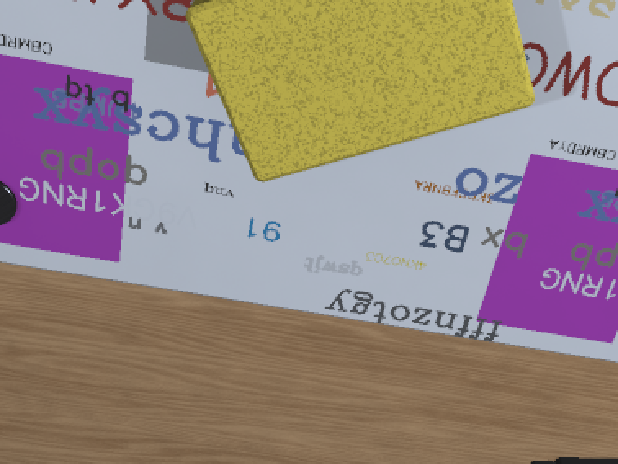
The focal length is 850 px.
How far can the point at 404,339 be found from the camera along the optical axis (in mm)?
1278

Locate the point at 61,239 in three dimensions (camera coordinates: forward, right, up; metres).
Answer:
(0.359, -0.101, -0.003)

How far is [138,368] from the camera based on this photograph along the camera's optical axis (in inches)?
52.57

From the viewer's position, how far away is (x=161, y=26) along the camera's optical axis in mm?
309

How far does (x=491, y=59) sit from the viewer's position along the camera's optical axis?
0.921 feet

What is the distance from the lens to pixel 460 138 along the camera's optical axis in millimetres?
324

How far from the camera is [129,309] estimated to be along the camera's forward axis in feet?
4.194

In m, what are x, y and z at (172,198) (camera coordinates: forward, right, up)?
(0.345, -0.054, 0.014)

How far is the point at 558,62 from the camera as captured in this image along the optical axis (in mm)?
305

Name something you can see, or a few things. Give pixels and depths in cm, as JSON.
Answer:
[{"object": "sponge", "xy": [365, 44], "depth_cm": 28.1}]

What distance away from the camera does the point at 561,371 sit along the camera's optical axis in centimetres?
129.3
